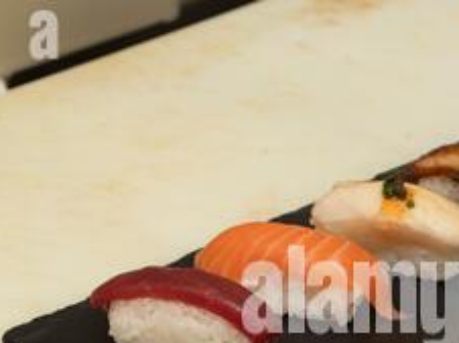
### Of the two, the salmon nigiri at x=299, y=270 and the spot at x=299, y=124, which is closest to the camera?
the salmon nigiri at x=299, y=270

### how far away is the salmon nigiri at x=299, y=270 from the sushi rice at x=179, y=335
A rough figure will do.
roughly 52 millimetres

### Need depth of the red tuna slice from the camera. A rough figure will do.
roughly 783 millimetres

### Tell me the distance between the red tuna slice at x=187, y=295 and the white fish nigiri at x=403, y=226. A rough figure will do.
roughly 96 millimetres

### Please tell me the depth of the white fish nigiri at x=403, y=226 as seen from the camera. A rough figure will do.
roughly 837 millimetres

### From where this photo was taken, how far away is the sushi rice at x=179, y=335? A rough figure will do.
roughly 791 millimetres

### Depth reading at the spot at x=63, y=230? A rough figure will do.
roughly 886 millimetres

